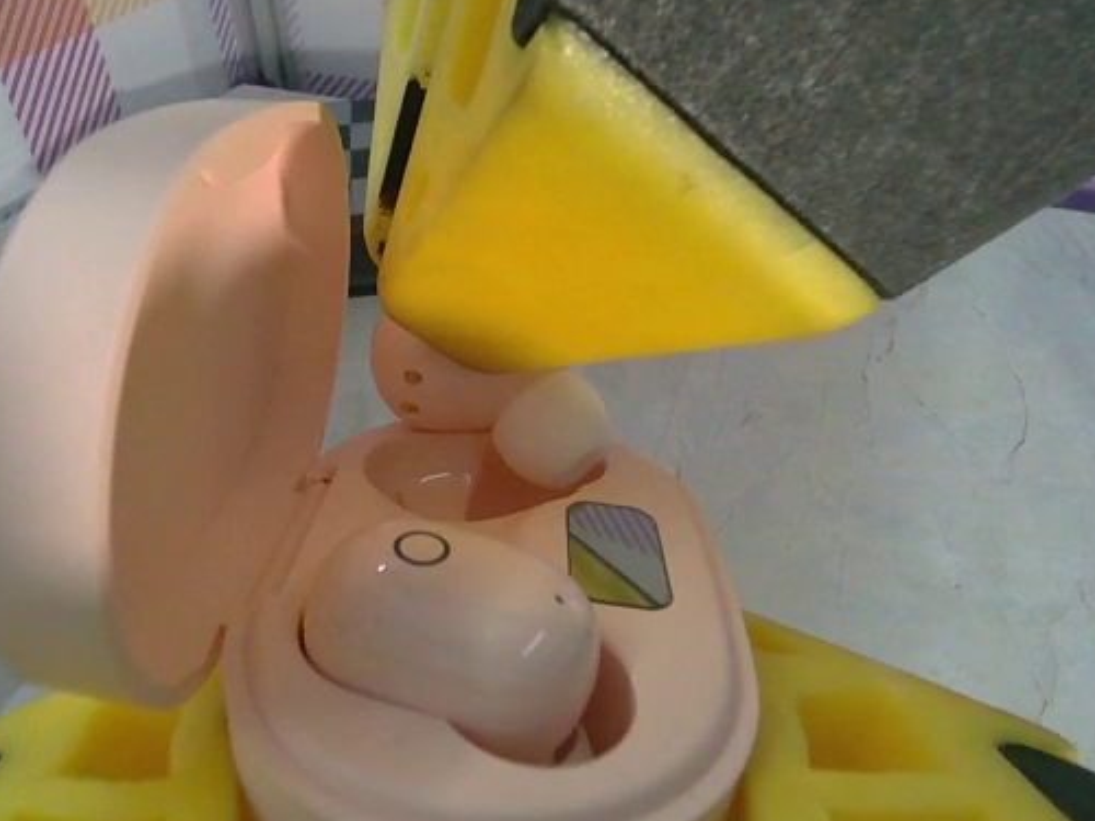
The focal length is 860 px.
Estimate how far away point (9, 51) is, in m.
0.566
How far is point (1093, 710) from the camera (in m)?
0.268
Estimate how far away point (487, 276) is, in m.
0.068
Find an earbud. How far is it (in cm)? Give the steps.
Pixel: (439, 620)
Endpoints: (419, 710), (495, 542)
Apparent size = √((495 − 419)² + (710 − 542)²) = 184 px
True size ≈ 1.3 cm
Distance = focal length × true size ÷ apparent size = 860 × 1.3 ÷ 184 = 6.1 cm
